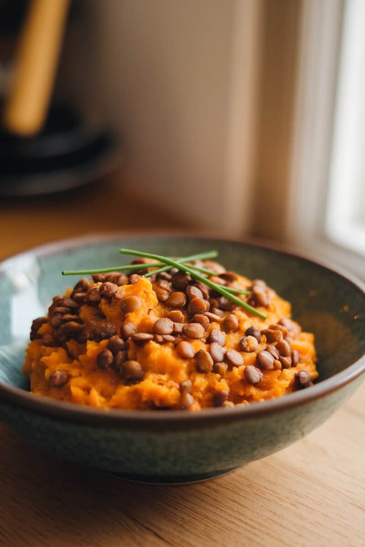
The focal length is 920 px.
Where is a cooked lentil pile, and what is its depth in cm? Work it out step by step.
Position in the image: (168, 343)
Edges: (30, 343), (312, 343)
Size in the image = 312 - 30 = 282 px
Physical size ≈ 10.4 cm
Distance from the camera = focal length × physical size / size in the image = 920 × 10.4 / 282 = 33.9 cm
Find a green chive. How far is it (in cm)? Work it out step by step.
Position in the image: (195, 276)
Edges: (120, 249), (265, 315)
Size in the image = √((265 - 120)² + (315 - 249)²) = 159 px
Physical size ≈ 6.2 cm
Distance from the camera = focal length × physical size / size in the image = 920 × 6.2 / 159 = 35.9 cm
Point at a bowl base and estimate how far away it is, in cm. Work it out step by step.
Position in the image: (173, 477)
Edges: (112, 475), (241, 467)
Size in the image = √((241 - 112)² + (475 - 467)²) = 129 px
Physical size ≈ 4.7 cm
Distance from the camera = focal length × physical size / size in the image = 920 × 4.7 / 129 = 33.5 cm
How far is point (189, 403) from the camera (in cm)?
31.6
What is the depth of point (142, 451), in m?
0.296
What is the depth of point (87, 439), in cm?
29.5
